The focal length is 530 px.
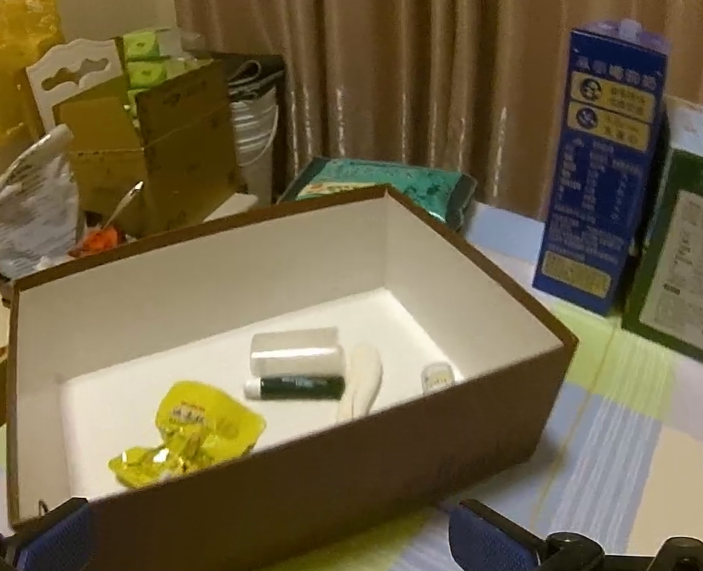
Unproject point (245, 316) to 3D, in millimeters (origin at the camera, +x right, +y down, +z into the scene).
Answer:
(-100, 29, 511)

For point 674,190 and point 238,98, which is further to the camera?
point 238,98

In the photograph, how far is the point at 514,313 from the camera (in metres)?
0.39

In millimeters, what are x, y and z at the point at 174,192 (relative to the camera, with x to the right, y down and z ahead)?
(-424, -236, 1277)

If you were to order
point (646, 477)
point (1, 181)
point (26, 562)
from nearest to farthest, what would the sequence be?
point (26, 562), point (646, 477), point (1, 181)

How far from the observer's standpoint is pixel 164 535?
9.87 inches

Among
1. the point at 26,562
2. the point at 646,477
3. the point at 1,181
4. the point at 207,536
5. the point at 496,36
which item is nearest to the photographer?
the point at 26,562

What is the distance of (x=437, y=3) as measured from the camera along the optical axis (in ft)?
4.61

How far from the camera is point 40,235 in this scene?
1064mm

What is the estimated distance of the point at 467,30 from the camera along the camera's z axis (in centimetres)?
139.3

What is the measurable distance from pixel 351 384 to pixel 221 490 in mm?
212

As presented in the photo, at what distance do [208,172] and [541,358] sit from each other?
1.24 m

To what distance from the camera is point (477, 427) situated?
0.33m

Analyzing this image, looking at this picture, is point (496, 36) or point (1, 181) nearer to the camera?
point (1, 181)

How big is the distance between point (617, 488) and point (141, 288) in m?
0.43

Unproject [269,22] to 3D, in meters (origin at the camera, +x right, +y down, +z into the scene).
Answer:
(-0.242, -0.900, 1.691)

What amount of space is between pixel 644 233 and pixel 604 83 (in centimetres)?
15.2

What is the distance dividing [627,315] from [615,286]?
0.108 ft

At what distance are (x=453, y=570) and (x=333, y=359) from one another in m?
0.20

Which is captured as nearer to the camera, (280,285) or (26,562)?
(26,562)

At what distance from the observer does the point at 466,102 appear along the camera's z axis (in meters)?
1.50

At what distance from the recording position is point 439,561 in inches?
12.77

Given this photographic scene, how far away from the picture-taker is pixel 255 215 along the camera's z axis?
47.0cm
